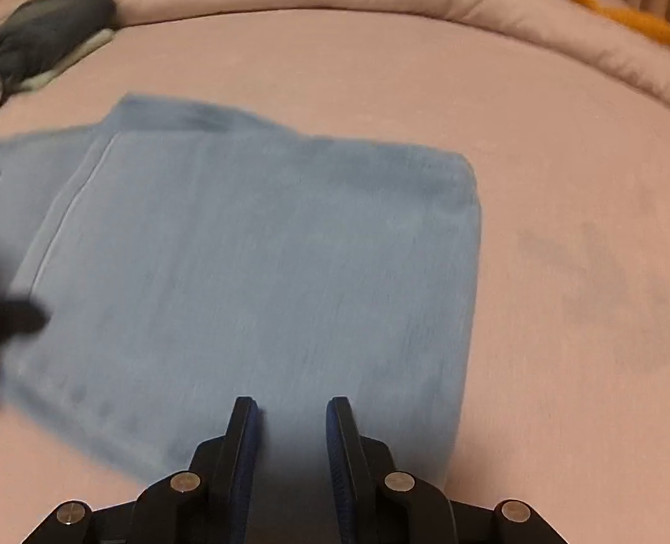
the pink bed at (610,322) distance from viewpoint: 149 mm
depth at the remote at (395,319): Can't see any remote
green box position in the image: No green box visible
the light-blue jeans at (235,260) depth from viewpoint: 163 mm
